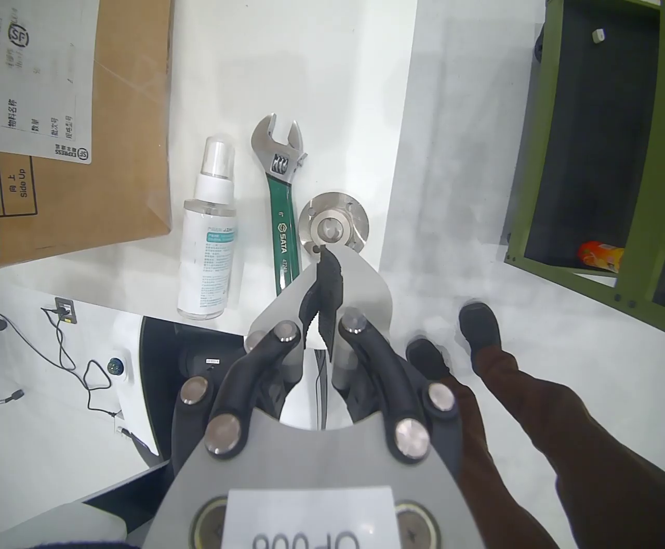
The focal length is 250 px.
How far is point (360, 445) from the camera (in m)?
0.056
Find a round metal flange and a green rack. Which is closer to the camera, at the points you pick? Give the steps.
Round metal flange: at (332, 228), depth ≈ 18.5 cm
Green rack: at (541, 156), depth ≈ 55.6 cm
Compare the depths: 18.5 < 55.6
Answer: round metal flange
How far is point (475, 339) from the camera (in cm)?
77.2
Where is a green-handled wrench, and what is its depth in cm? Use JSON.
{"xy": [281, 207], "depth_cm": 19.9}
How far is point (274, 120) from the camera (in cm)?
18.8
